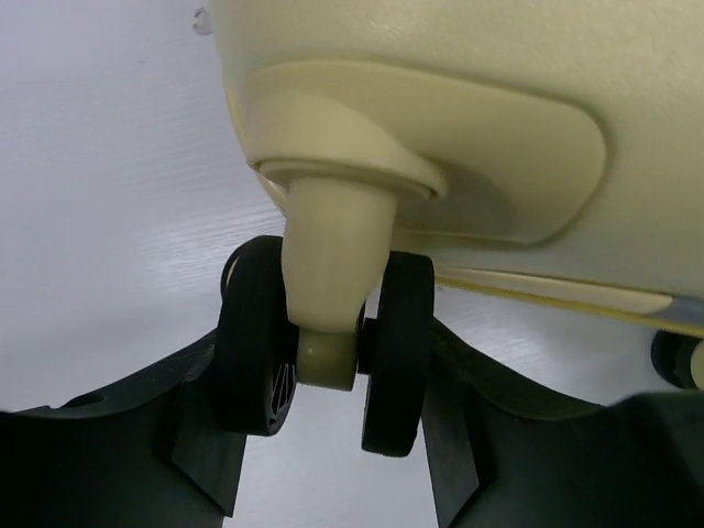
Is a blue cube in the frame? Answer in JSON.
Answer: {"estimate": false}
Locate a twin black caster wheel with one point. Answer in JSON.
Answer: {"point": [397, 351]}
